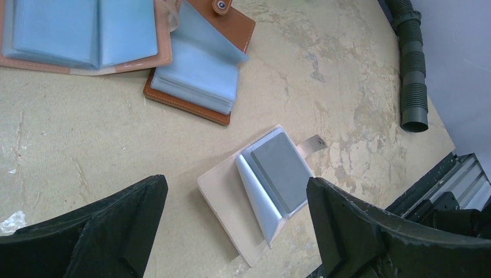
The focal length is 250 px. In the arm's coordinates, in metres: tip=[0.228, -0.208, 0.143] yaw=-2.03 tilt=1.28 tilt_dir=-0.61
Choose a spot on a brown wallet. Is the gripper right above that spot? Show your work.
Brown wallet: at (226, 18)
Where the gripper would land: (183, 209)
Gap right in the picture ≈ 0.019 m
Gap up in the picture ≈ 0.234 m
Picture right, in the arm's axes = (cos(yaw), sin(yaw)) = (cos(-2.03), sin(-2.03)) = (-0.443, -0.896)
Picture up, in the arm's axes = (-sin(yaw), cos(yaw)) = (0.896, -0.443)
Move = gap right * picture right + gap up * picture up = 0.019 * (-0.443, -0.896) + 0.234 * (0.896, -0.443) = (0.201, -0.121) m
Target = tip + move = (0.228, -0.208) + (0.201, -0.121) = (0.429, -0.329) m
Length of the move = sqrt(0.201^2 + (-0.121)^2) = 0.235 m
Lined up (within 0.02 m)? 0.235 >= 0.02, so no
